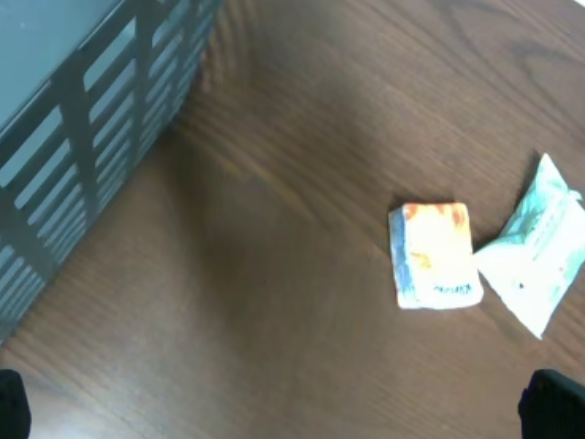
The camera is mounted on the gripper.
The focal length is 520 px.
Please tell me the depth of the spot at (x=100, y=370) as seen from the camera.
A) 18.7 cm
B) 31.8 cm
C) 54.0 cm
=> B) 31.8 cm
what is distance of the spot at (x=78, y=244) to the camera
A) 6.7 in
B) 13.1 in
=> B) 13.1 in
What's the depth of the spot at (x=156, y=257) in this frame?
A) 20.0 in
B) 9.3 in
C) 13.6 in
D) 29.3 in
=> C) 13.6 in
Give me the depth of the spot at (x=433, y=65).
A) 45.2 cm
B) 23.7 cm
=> A) 45.2 cm
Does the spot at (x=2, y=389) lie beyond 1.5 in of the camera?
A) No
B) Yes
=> B) Yes
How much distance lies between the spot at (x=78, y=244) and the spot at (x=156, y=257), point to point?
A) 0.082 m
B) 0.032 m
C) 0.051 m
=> C) 0.051 m
